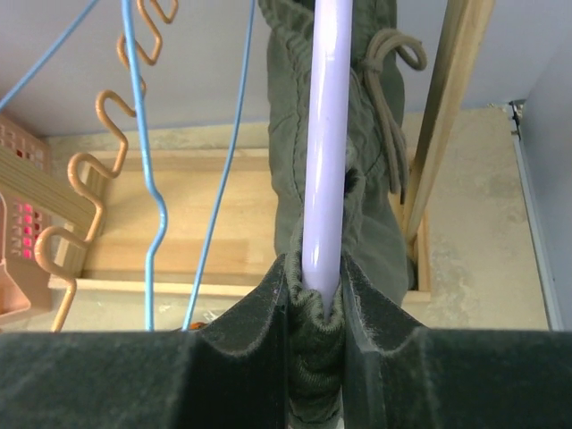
distance from camera to pixel x=83, y=326 (cm)?
Answer: 64.0
Would you say pixel x=87, y=95 sits under 40 cm away from the camera?
Answer: No.
Is the distance from the camera to pixel x=349, y=314 greater than the distance to pixel x=407, y=102?
Answer: No.
Say how far pixel x=83, y=326 is from pixel x=407, y=102. Use cm.
Answer: 64.2
Quick one: depth of pixel x=560, y=37 (cm)?
Answer: 51.1
What's the z-distance of pixel x=124, y=190 from the camera (cm)?
Answer: 71.0
How far into the scene is pixel x=419, y=319, counting from the camera (cm)?
Answer: 54.4
